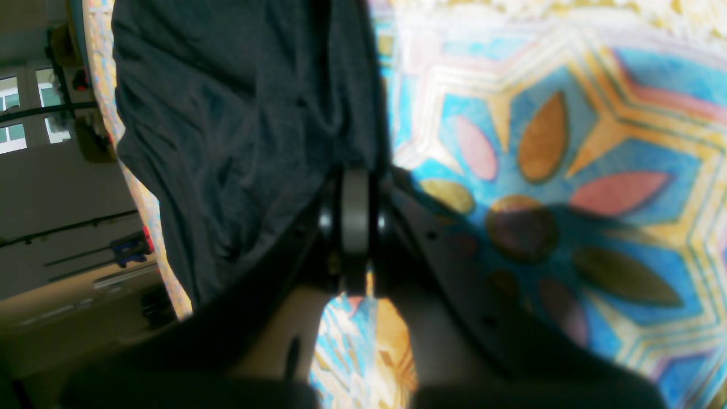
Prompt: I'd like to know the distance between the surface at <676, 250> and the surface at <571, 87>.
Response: ~4 centimetres

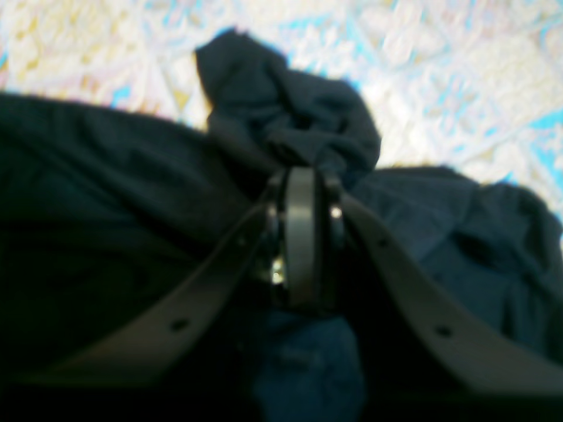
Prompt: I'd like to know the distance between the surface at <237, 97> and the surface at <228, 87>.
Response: ~1 centimetre

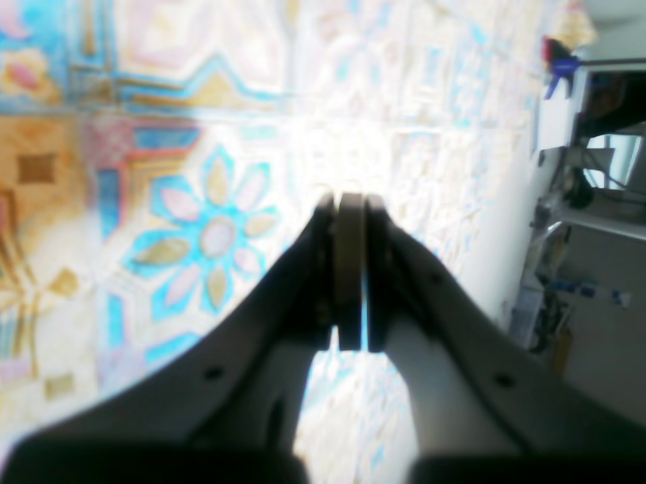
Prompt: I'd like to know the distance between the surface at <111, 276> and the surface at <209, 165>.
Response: ~5 centimetres

